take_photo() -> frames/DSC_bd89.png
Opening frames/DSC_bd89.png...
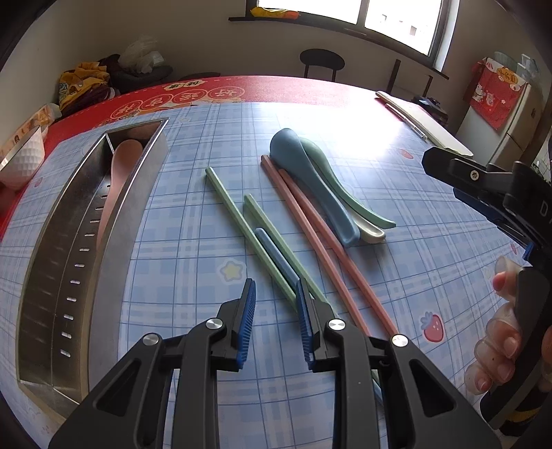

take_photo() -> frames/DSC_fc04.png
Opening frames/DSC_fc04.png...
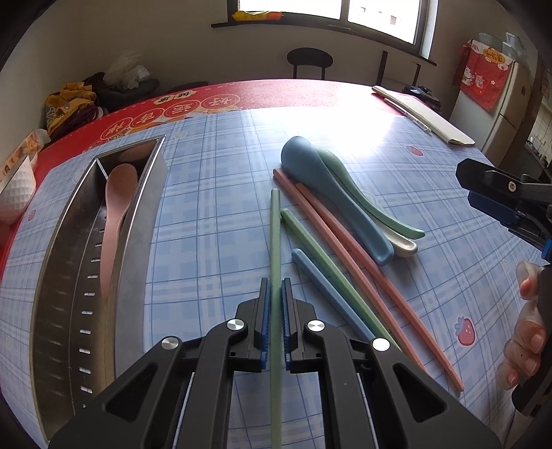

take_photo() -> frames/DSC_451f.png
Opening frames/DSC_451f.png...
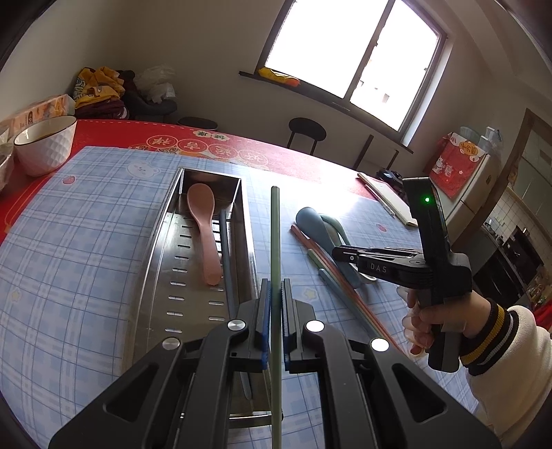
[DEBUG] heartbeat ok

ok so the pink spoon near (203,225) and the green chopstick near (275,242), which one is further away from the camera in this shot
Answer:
Probably the pink spoon.
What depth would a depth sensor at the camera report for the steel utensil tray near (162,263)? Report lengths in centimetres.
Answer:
I'd say 19.1 cm.
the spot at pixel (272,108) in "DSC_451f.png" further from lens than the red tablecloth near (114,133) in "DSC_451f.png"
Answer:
Yes
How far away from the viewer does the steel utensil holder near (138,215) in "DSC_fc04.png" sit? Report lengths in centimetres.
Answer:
Looks like 12.3 cm.
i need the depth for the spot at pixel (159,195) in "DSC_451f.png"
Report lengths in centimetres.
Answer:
About 26.7 cm.
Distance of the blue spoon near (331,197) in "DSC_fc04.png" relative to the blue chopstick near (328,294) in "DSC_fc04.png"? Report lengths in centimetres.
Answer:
It comes to 8.0 cm.
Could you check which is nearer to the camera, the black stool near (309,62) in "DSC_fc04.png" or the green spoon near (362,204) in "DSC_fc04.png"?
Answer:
Pretty sure it's the green spoon.
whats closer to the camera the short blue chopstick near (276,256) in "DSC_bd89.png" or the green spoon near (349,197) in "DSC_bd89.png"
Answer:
The short blue chopstick, by the look of it.
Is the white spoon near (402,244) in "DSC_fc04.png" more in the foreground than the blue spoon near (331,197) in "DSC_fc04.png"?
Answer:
Yes
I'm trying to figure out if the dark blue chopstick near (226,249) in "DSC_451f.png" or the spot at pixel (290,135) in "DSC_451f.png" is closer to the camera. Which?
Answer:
The dark blue chopstick near (226,249) in "DSC_451f.png".
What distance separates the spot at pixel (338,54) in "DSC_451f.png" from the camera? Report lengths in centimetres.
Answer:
Approximately 106.8 cm.
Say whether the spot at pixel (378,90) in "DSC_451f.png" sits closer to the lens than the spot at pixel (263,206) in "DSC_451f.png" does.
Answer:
No
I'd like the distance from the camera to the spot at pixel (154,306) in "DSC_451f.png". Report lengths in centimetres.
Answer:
Approximately 15.5 cm.
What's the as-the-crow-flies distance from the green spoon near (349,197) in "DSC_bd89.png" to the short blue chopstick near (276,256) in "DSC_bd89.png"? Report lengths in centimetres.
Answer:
Straight line: 8.6 cm.
